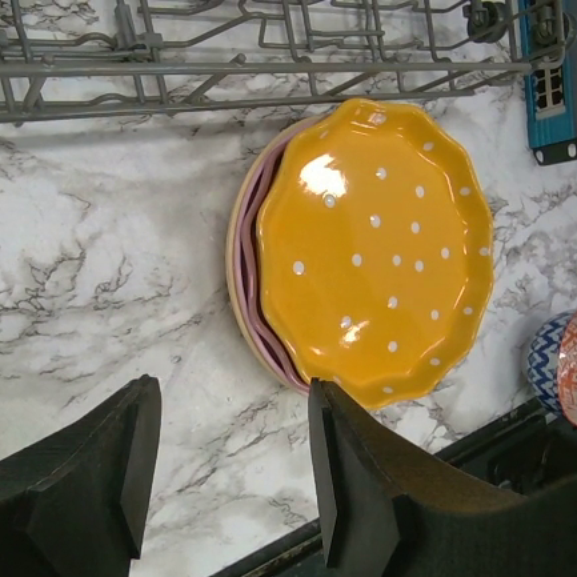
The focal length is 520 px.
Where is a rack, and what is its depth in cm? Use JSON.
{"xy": [168, 56], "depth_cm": 31.1}
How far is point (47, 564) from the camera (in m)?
0.072
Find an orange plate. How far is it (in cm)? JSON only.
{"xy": [376, 223], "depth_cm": 34.6}
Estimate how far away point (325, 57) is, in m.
0.375
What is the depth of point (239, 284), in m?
0.309
